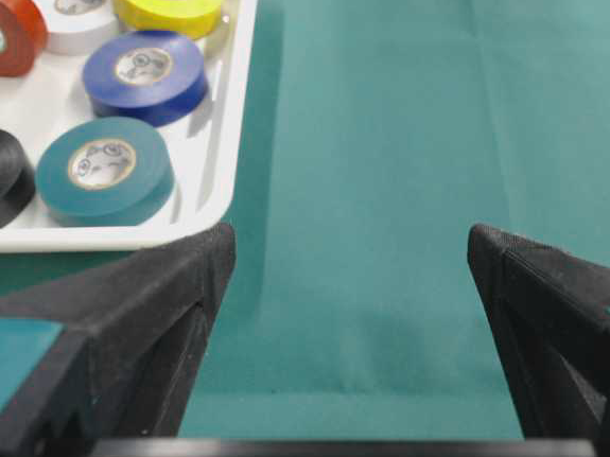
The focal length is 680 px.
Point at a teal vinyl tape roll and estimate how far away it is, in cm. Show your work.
Pixel: (104, 175)
Opposite edges: (37, 171), (172, 171)
Size in pixels = 172 - 37 = 135 px
Real size: about 7.4 cm
Depth = focal length * real size / size in pixels = 680 * 7.4 / 135 = 37.3 cm
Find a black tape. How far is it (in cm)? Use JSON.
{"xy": [17, 186], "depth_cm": 37.2}
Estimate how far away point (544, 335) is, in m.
0.116
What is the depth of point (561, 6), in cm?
48.5
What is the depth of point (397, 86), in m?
0.436
